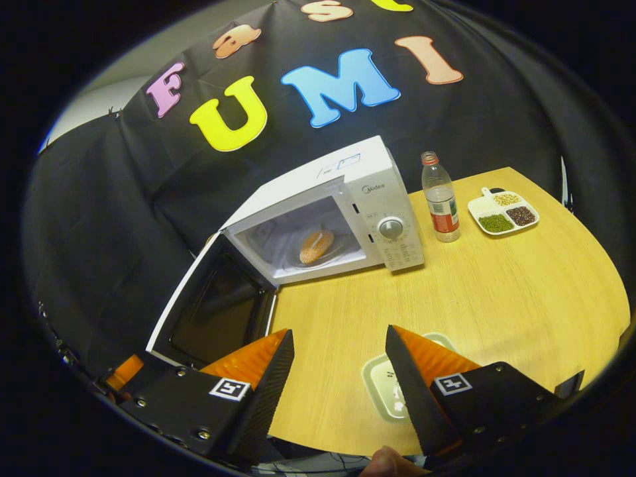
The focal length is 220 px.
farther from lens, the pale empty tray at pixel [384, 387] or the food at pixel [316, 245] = food
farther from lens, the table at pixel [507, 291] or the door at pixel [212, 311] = door
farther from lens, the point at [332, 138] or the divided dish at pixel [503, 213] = point at [332, 138]
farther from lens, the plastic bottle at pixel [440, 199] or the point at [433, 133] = point at [433, 133]
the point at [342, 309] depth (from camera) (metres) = 0.424
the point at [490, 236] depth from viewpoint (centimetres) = 34.8
